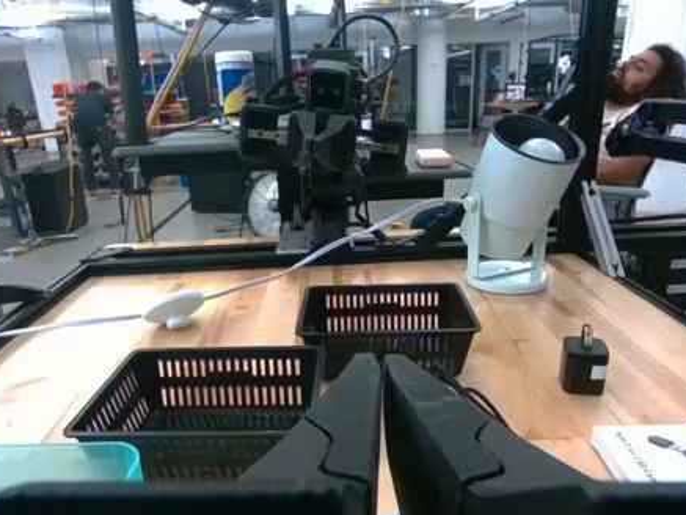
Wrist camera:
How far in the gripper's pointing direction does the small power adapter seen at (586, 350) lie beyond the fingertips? 24.9 centimeters
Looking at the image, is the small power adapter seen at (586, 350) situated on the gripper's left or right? right
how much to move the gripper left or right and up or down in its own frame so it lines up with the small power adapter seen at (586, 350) 18.0 centimeters right / 12.1 centimeters down
